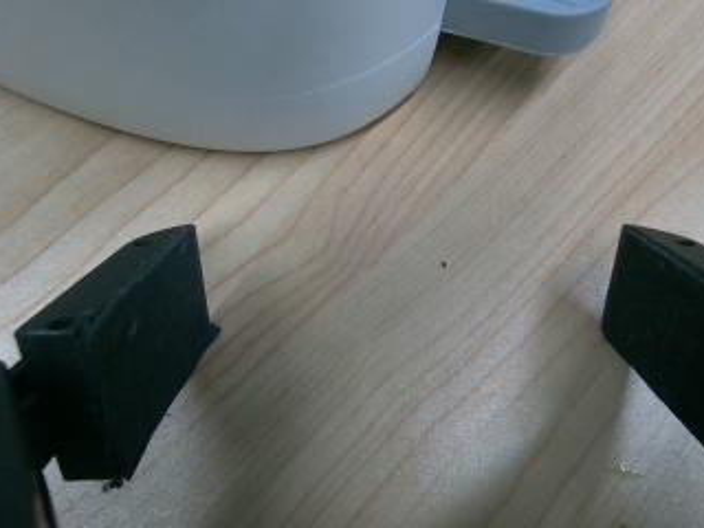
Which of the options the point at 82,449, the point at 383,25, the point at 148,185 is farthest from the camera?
the point at 148,185

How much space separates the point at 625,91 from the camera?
0.405 feet

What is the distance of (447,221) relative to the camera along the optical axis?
4.28 inches

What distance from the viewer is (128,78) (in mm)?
99

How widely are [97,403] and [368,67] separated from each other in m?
0.077

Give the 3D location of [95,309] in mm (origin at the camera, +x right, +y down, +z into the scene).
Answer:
(-34, 6, 64)

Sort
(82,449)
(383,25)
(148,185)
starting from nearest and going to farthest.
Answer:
(82,449)
(383,25)
(148,185)

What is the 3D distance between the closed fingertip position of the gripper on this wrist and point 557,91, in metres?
0.067

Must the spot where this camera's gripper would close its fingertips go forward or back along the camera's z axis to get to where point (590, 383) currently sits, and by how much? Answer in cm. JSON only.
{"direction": "back", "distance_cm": 1.9}

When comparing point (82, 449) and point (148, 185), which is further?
point (148, 185)

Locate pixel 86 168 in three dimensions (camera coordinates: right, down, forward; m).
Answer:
(-0.064, -0.023, 0.117)

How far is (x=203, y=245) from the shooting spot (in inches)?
4.25

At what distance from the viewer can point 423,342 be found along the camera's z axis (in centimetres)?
9.8

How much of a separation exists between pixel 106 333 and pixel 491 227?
0.080 m

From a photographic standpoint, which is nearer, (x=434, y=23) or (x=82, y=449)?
(x=82, y=449)

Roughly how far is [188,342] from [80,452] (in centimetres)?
2.4

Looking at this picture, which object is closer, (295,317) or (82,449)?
(82,449)

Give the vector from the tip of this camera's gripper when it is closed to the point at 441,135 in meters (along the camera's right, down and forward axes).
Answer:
(0.007, -0.039, 0.007)

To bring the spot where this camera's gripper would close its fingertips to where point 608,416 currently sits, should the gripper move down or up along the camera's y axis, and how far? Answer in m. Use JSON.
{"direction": "down", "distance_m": 0.023}

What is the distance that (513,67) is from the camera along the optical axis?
128 millimetres

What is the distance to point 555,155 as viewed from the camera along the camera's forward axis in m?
0.116

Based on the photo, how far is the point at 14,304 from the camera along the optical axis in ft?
0.340

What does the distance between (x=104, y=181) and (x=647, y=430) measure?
0.130m

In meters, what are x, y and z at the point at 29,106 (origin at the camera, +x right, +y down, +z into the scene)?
(-0.083, -0.041, 0.125)

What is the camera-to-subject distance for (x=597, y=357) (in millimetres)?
95

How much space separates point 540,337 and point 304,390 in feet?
0.162

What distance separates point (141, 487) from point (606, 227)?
0.363ft
